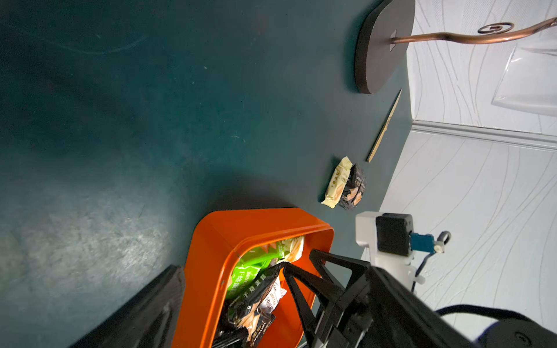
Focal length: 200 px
[request] Which side of the frame should the black cookie packet located at column 352, row 193 be slid toward to align with the gripper?
A: right
B: left
[reply] B
[request] In the frame, are the jaws right or left of the pale yellow packet located at column 337, row 183?
A: right
B: left
[reply] B
